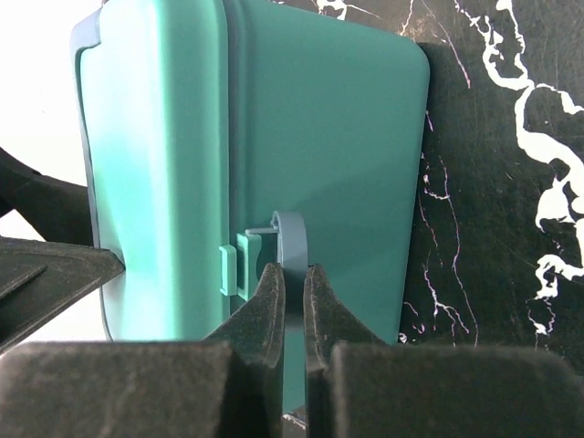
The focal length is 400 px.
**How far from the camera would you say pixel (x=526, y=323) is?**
192 mm

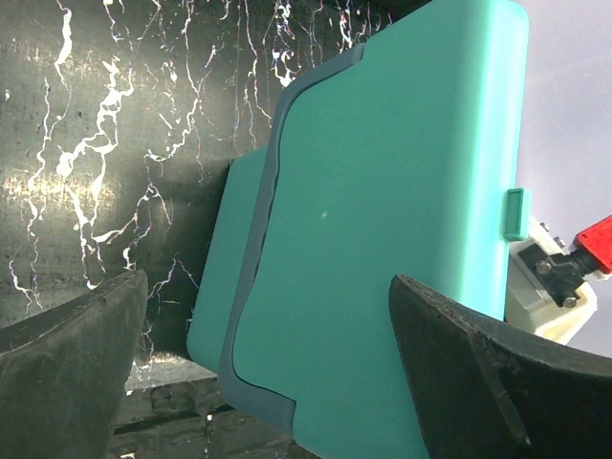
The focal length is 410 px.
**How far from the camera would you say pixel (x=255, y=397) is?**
204 mm

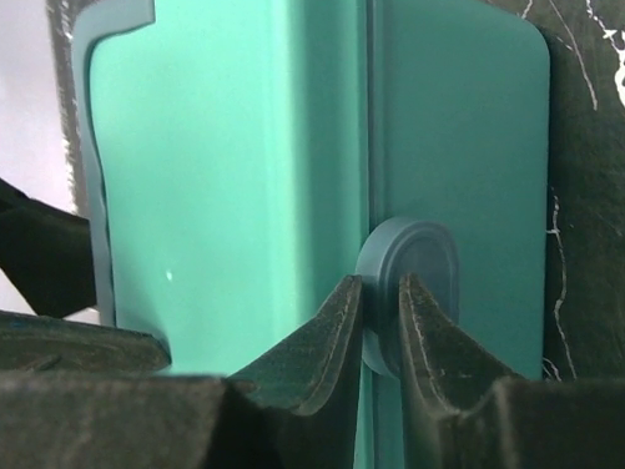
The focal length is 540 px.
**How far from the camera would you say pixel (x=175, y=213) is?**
190 mm

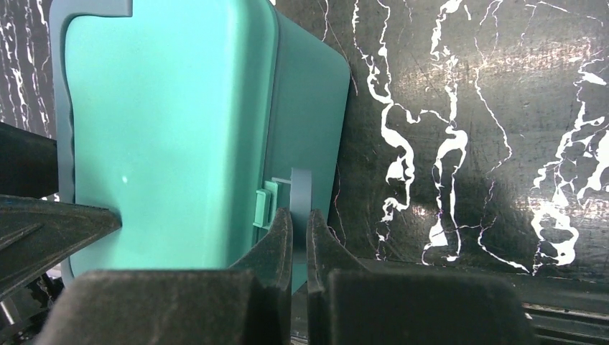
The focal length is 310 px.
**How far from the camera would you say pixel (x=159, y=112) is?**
157 mm

